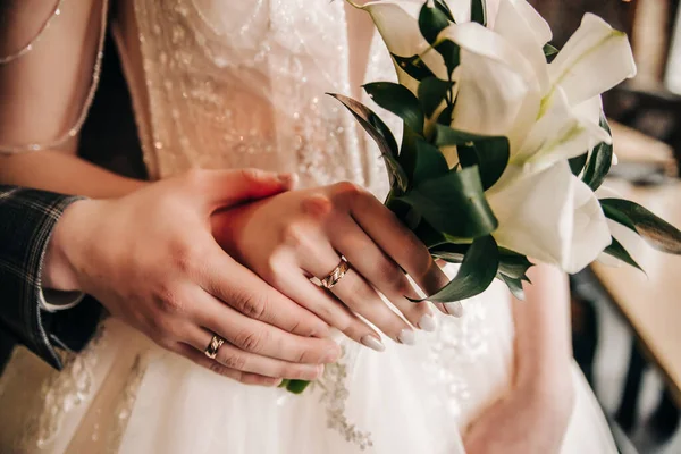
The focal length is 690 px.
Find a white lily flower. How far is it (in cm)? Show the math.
Pixel: (549, 217)
Edges: (494, 186), (604, 247)
Size in pixels = √((604 − 494)² + (247 − 186)²) = 126 px
Actual size ≈ 7.4 cm
Depth = focal length × actual size / size in pixels = 690 × 7.4 / 126 = 40.5 cm
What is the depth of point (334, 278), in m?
0.522
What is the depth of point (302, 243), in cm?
51.0
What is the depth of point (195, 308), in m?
0.534
